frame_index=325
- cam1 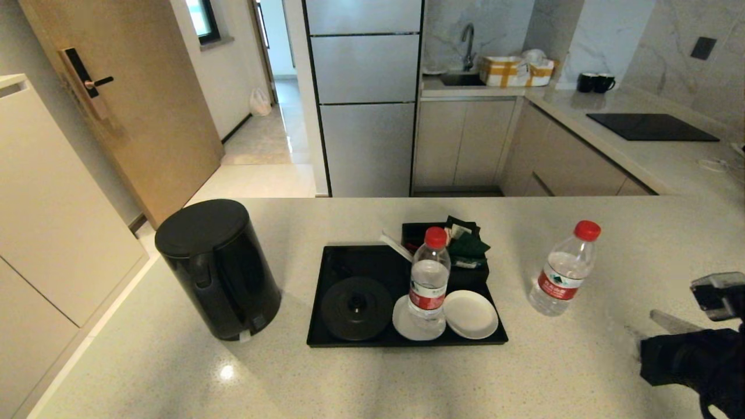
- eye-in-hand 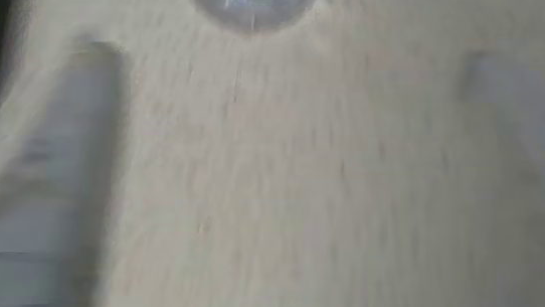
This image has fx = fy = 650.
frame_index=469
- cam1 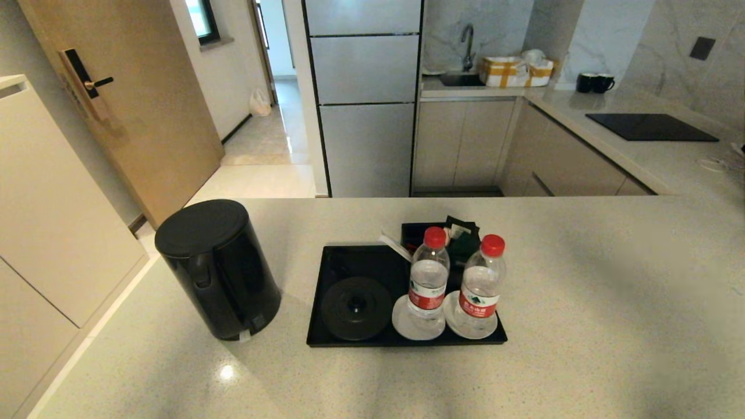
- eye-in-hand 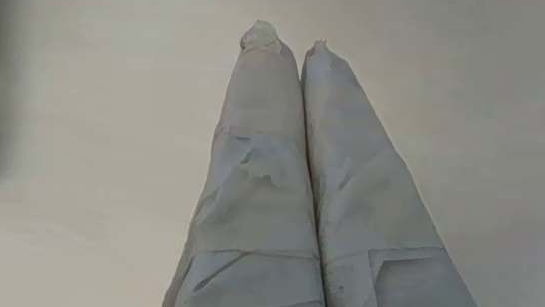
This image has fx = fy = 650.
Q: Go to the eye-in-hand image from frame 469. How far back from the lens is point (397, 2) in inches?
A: 15.0 inches.
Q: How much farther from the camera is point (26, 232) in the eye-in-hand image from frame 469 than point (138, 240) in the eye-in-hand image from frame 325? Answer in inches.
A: 2.4 inches.
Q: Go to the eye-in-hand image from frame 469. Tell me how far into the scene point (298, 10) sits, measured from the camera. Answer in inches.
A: 15.0 inches.
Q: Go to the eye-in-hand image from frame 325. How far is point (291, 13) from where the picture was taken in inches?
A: 11.0 inches.
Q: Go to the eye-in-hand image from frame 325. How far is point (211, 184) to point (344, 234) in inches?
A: 2.2 inches.
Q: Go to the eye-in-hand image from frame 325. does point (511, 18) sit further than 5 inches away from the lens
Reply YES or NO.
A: YES.
